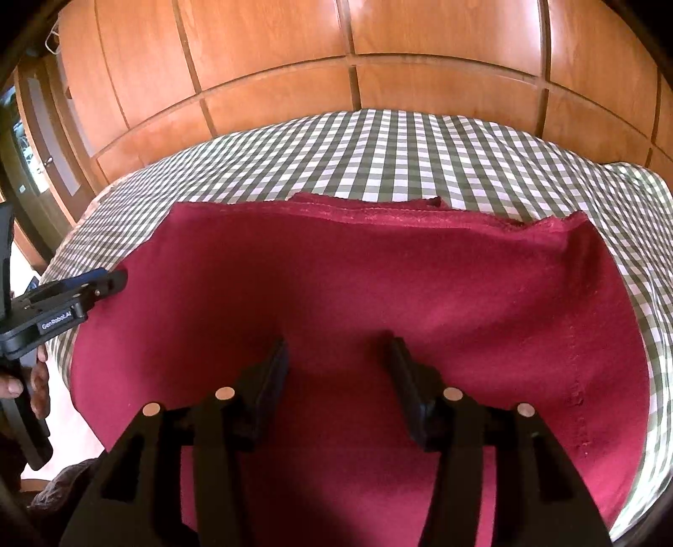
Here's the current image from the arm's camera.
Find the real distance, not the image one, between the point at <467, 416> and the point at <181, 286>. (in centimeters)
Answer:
approx. 20.5cm
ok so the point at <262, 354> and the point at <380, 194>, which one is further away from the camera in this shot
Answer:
the point at <380, 194>
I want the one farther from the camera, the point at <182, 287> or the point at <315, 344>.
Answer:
the point at <182, 287>
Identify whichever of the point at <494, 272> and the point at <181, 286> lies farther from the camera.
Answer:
the point at <181, 286>
